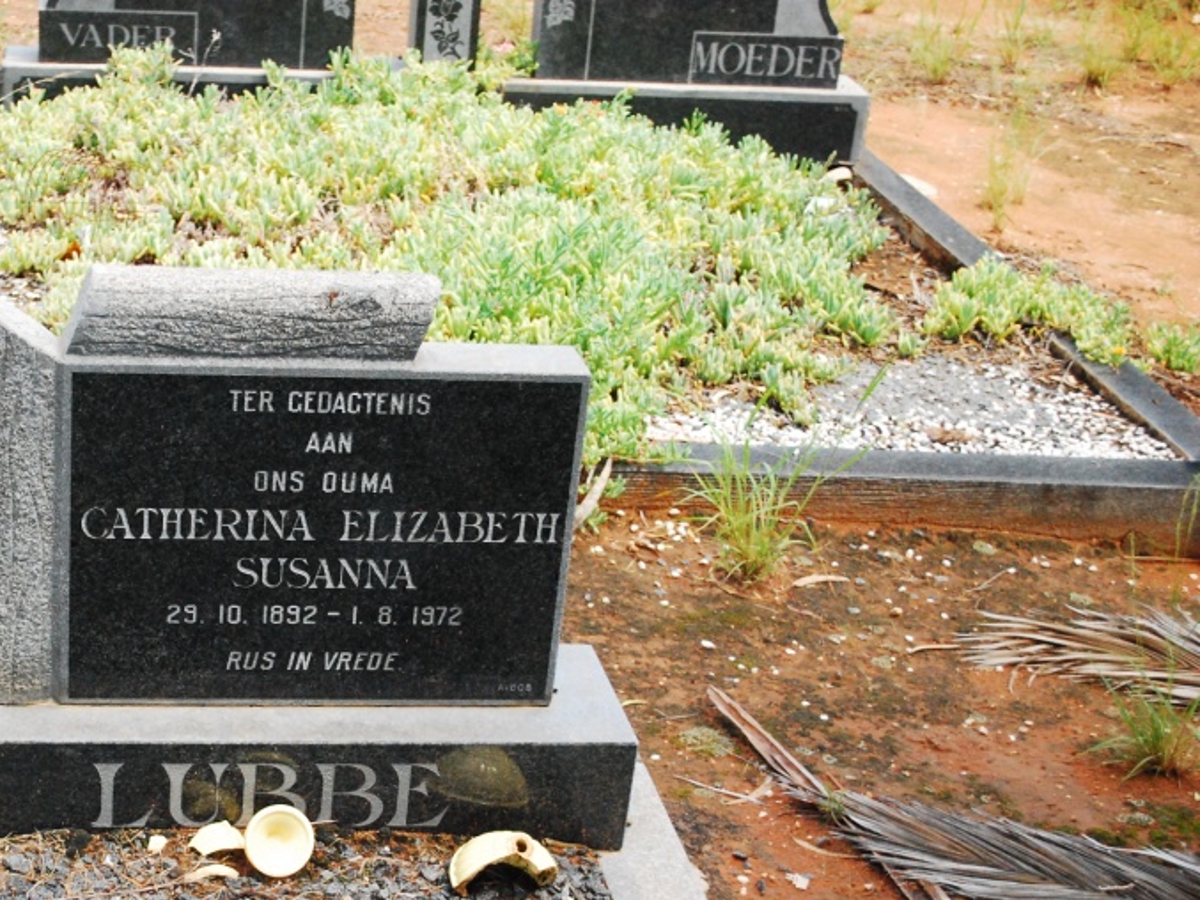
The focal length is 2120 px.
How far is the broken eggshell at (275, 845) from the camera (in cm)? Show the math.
Endpoints: (279, 804), (279, 878)
True size ~ 8.7 cm
Size in the image = 878 - 804 = 74 px
Depth = focal length * true size / size in the image = 2120 * 8.7 / 74 = 249.2 cm
